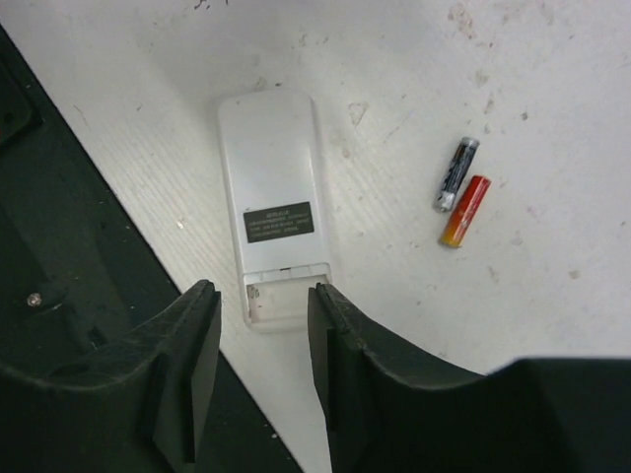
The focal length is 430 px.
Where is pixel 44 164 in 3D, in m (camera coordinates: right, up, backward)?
(-0.167, 0.045, -0.247)

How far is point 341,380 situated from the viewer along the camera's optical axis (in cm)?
8.9

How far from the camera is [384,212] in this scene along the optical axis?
0.25 m

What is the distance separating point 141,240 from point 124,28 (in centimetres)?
13.0

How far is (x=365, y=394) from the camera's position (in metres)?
0.07

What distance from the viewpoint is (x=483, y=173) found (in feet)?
0.84

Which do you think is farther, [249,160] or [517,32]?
[517,32]

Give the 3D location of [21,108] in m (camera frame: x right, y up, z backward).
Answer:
(-0.178, 0.077, -0.240)

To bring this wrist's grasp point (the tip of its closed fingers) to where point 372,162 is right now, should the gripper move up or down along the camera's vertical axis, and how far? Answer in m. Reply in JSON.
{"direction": "up", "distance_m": 0.061}

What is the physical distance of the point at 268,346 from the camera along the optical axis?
252mm

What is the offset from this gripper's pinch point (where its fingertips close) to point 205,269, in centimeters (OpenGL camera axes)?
(-4.7, -0.2, -10.2)

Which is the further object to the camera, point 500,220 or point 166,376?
point 500,220

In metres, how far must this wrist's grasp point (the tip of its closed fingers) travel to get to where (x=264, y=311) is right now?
0.10

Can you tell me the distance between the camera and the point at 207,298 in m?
0.12

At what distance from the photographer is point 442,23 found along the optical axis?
25.4 centimetres

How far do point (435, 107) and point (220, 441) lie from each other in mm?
234

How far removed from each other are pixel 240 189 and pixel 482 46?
0.532 ft

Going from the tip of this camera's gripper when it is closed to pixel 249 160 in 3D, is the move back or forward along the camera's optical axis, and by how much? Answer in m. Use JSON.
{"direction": "forward", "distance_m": 0.087}

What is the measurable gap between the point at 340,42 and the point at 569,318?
206mm

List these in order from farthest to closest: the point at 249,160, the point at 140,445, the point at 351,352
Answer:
the point at 249,160
the point at 351,352
the point at 140,445

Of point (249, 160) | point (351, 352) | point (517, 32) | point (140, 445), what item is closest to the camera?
point (140, 445)

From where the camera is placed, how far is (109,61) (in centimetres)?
24.8

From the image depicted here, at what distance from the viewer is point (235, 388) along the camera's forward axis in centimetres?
25.2

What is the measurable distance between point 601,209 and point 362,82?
15.4cm

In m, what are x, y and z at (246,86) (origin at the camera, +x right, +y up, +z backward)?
(-0.041, 0.089, -0.251)

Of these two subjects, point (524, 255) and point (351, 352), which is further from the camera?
point (524, 255)

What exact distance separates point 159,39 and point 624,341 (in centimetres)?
32.2
